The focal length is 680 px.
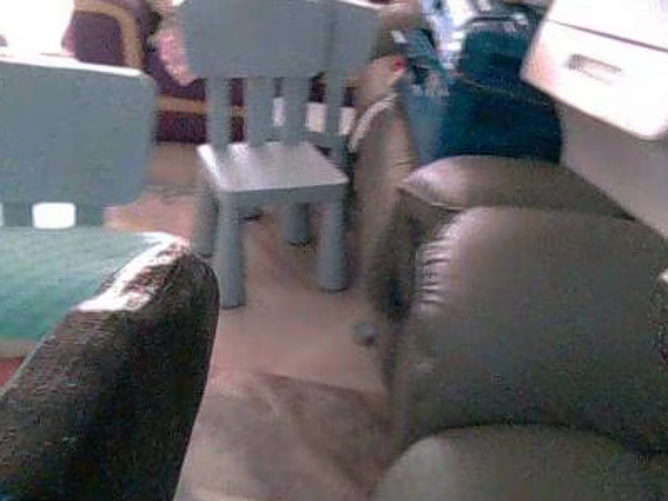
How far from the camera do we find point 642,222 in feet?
2.601

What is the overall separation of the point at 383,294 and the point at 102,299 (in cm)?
111.6

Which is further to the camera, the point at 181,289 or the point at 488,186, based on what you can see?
the point at 488,186

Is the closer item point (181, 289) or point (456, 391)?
point (181, 289)

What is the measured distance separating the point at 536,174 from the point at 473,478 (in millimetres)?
465

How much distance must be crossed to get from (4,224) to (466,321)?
2.329 ft

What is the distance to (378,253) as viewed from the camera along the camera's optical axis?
1.164 meters

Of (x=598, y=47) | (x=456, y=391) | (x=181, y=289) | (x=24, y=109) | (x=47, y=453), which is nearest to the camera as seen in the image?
(x=47, y=453)

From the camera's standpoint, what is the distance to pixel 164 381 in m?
0.081

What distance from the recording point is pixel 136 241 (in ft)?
3.064

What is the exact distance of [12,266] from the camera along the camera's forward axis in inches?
32.73

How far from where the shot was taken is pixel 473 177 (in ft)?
2.980

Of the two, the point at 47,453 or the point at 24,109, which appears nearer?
the point at 47,453

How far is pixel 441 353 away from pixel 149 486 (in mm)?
608

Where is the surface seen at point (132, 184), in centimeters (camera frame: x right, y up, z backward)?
(-29.5, 9.9, -101.8)

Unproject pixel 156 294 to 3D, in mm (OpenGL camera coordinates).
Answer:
(-21, -5, -83)

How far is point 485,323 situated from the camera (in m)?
0.665

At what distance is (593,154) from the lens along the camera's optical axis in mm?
898

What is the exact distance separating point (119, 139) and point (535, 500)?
0.738 metres

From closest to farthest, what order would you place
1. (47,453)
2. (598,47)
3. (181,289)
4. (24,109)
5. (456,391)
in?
(47,453) < (181,289) < (456,391) < (598,47) < (24,109)

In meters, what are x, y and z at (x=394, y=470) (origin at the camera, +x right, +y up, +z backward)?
(0.062, -0.219, -0.683)

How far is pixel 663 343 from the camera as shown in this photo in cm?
9.9

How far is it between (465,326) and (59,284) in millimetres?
479
